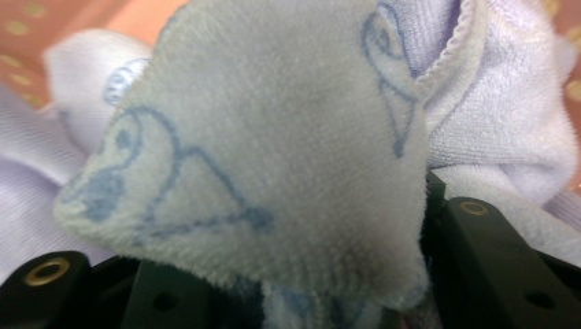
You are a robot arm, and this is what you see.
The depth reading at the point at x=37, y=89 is 17 centimetres.
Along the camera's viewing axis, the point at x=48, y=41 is 18 centimetres out.
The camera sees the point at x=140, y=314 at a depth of 5 centimetres.
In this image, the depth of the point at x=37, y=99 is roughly 17 centimetres.
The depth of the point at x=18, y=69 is 17 centimetres.
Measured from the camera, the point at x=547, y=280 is 5 centimetres away.
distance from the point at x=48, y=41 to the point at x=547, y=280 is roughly 26 centimetres
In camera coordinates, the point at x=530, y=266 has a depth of 6 centimetres.
